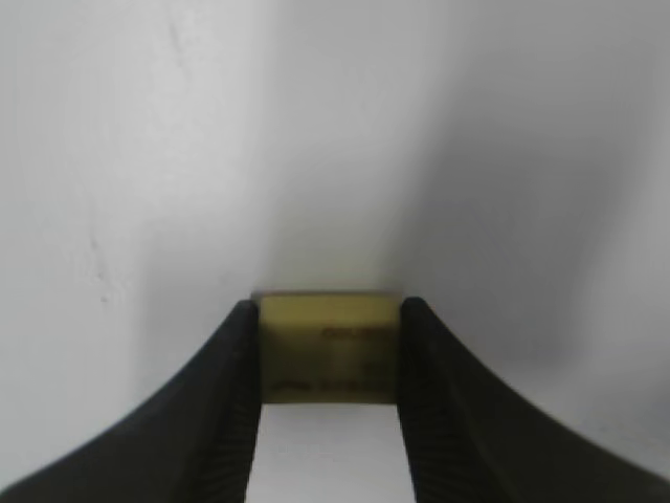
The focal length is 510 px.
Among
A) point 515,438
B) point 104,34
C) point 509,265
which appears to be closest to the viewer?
point 515,438

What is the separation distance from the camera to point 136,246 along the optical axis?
0.12 meters

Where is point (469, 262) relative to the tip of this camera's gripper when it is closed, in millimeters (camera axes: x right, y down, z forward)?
(33, -18, 2)

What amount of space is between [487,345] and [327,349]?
0.04m

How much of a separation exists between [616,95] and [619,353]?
2.61 inches

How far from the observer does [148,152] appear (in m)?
0.11

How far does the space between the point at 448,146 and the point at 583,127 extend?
0.03 metres

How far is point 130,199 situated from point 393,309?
0.06 metres

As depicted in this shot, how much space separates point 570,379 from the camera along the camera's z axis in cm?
13.6

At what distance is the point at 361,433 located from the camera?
0.466ft

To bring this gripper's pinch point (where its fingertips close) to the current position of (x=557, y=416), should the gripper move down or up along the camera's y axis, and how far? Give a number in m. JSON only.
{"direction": "down", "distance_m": 0.025}

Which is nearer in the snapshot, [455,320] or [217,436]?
[217,436]

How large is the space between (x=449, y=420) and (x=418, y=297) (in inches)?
1.70

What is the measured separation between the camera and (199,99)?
0.11 meters

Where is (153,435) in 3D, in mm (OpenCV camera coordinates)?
(-25, 27, 70)

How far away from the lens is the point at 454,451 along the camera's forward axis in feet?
0.24

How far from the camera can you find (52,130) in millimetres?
110

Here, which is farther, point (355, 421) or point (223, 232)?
point (355, 421)

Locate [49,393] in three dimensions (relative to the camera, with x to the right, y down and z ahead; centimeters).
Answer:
(-7.5, 4.2, 13.6)

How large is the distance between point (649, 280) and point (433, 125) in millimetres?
67

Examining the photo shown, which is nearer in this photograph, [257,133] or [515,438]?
[515,438]

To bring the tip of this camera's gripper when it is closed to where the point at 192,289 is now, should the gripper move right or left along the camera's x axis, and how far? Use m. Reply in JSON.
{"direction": "left", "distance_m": 0.034}

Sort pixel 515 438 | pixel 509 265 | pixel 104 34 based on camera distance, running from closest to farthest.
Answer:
pixel 515 438, pixel 104 34, pixel 509 265

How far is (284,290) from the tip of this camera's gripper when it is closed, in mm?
17

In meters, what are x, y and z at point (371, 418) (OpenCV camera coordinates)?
(0.009, 0.051, 0.140)

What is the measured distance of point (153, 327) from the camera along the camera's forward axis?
12.9 cm

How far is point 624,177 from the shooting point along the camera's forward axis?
11.6 centimetres
